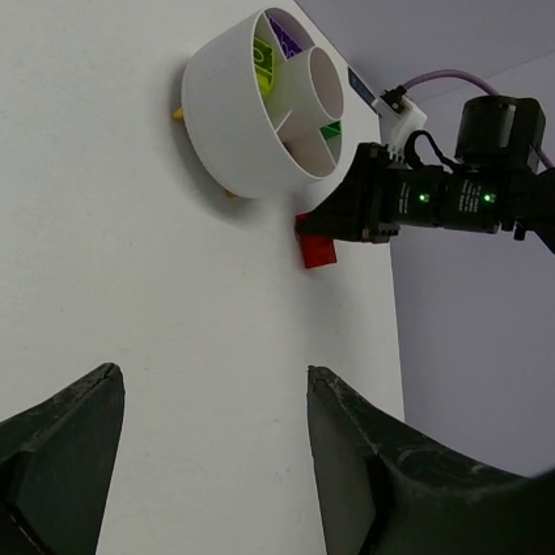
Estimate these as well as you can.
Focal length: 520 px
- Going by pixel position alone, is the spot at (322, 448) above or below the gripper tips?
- Below
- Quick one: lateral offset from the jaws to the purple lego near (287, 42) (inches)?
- Right 2.0 inches
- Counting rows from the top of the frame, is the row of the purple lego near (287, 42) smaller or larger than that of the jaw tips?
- Smaller
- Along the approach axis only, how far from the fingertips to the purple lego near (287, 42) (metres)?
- 0.404 metres
